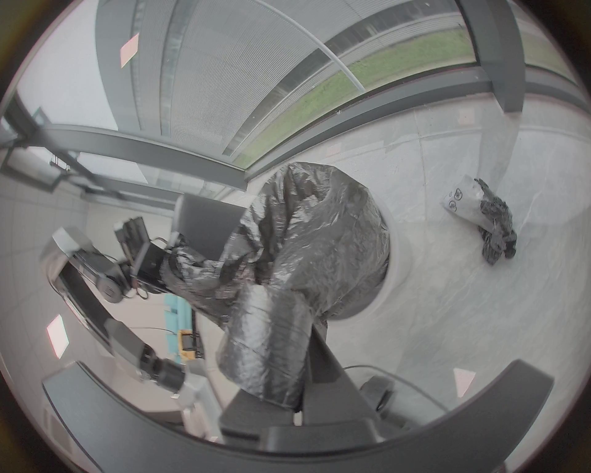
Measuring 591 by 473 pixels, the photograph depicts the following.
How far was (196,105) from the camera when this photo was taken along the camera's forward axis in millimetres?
499

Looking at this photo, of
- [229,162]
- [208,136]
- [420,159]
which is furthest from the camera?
[229,162]

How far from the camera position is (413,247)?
33.4 cm

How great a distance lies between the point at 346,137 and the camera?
52.2cm

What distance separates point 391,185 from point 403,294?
0.289 meters

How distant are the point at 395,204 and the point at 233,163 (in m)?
1.070

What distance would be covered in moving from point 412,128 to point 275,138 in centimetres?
62.4

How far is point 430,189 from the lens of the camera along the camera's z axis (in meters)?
0.309

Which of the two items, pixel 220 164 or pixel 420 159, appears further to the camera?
pixel 220 164

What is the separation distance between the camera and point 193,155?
925 mm

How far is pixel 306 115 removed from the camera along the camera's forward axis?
56.1 cm

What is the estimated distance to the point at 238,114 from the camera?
1.892 ft

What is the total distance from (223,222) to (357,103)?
0.604 metres

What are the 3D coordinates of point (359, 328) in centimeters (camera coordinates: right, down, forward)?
(18.3, 26.2, 39.9)

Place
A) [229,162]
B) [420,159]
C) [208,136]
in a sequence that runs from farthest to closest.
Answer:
[229,162] → [208,136] → [420,159]

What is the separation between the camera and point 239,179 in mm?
1137

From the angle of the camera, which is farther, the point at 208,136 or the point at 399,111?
the point at 208,136

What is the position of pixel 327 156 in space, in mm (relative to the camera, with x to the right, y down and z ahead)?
(127, -318, 582)

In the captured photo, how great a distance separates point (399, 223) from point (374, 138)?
292mm

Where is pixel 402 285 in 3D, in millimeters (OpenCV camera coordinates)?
(266, 121, 340)

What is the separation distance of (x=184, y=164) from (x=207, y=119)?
0.463 metres

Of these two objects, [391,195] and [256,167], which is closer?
[391,195]

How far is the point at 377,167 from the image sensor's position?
1.390ft
